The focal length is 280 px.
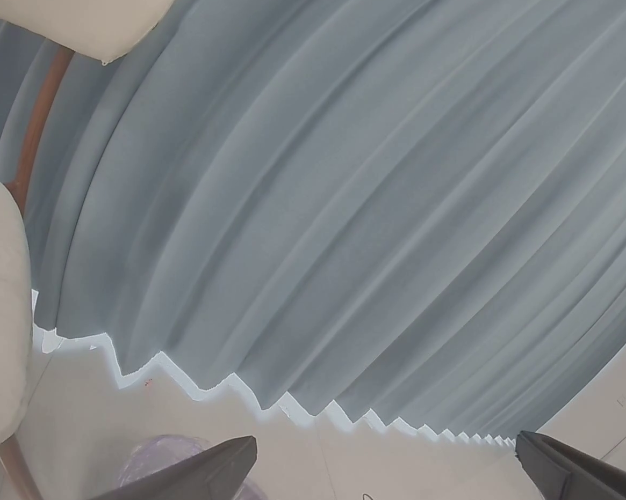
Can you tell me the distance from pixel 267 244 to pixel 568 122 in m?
0.840

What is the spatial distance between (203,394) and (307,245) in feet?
1.701

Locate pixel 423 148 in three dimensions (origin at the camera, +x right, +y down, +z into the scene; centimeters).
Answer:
(23.6, -23.8, 58.3)

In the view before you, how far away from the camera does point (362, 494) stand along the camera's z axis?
637mm

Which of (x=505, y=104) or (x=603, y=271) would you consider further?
(x=603, y=271)

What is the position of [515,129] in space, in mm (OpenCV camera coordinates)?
(430, -295, 501)

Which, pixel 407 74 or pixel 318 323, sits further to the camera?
pixel 318 323

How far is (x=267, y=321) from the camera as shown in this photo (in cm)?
72.6

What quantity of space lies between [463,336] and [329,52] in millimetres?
920

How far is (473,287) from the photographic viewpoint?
73.0 cm

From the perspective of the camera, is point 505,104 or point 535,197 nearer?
point 505,104

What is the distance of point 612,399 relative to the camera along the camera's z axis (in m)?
1.120

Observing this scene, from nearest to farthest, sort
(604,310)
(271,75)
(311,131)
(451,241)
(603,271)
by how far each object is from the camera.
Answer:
(271,75) → (311,131) → (451,241) → (603,271) → (604,310)

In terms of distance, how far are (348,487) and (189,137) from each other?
98.1 centimetres

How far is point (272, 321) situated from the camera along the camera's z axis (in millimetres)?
736

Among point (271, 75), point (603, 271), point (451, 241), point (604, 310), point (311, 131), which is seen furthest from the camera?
point (604, 310)

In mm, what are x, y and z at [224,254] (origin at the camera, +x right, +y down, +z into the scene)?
(-194, 7, 619)

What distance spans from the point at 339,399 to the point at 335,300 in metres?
0.486

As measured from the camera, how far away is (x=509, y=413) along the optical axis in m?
1.184

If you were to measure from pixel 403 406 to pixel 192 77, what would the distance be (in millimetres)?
1179

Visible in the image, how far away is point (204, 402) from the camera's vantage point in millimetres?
687

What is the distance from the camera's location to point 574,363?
1078mm

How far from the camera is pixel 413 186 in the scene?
59.1 cm
